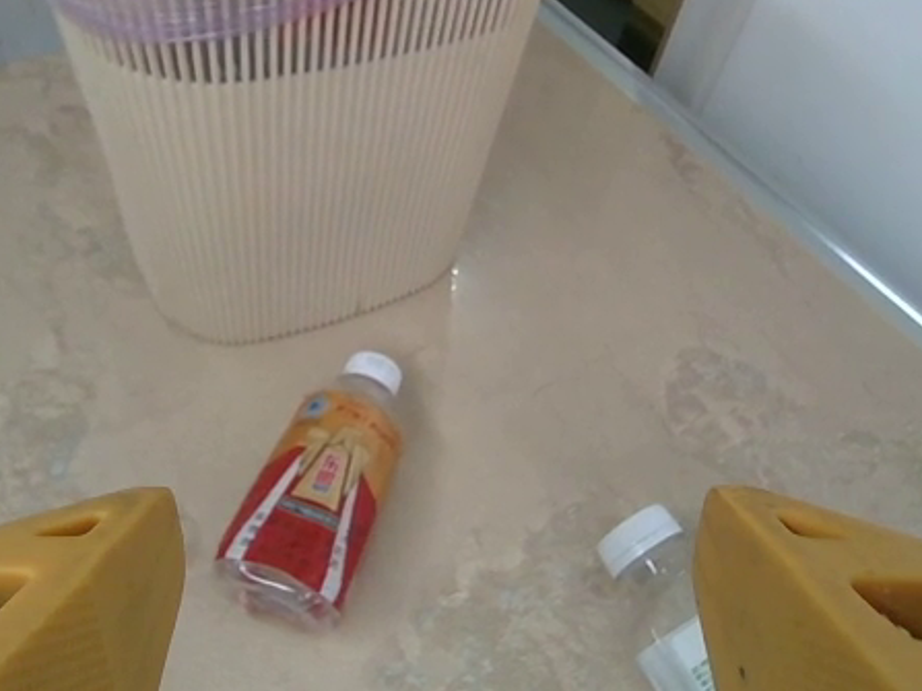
> In photo terms, if a rope tied to the bin @ (314, 153) is pulled rightwards, does the bin @ (314, 153) move toward the centre or away from the centre?
toward the centre
> If you kept only the pixel columns with index above width / 2, would the part of the bin @ (314, 153) still be visible?
no
> Swinging the camera to the right, is the red-and-orange labelled bottle @ (314, 489) lost from view later or earlier than the middle of the current shot?
earlier
